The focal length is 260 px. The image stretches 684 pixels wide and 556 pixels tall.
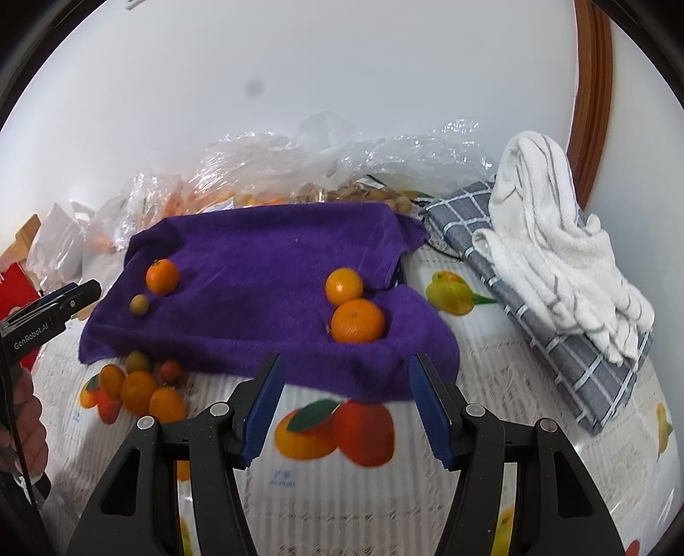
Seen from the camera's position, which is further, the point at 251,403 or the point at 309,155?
the point at 309,155

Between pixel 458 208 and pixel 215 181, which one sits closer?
pixel 458 208

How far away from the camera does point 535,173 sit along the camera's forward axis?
200 mm

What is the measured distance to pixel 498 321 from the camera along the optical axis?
222mm

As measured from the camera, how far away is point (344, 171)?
0.321 m

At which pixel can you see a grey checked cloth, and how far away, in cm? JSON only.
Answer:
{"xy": [547, 349], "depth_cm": 17.1}

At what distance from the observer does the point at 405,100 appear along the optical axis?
1.042 feet

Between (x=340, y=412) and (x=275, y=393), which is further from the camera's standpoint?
(x=340, y=412)

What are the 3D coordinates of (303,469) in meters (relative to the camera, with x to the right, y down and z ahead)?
(-0.029, 0.118, 0.143)

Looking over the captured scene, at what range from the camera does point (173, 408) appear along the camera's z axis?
0.149m

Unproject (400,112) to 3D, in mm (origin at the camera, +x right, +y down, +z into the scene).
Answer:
(82, -275, 333)

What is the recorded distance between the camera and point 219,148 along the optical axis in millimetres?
327

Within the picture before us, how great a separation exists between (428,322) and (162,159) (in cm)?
52.2

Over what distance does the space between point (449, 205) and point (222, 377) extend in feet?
1.013

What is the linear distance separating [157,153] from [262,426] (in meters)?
0.526

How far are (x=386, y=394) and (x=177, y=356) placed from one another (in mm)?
168

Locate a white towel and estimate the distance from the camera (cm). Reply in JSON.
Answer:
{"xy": [552, 240], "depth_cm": 18.6}

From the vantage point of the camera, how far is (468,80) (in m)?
0.280

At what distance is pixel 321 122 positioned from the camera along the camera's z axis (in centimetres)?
28.2
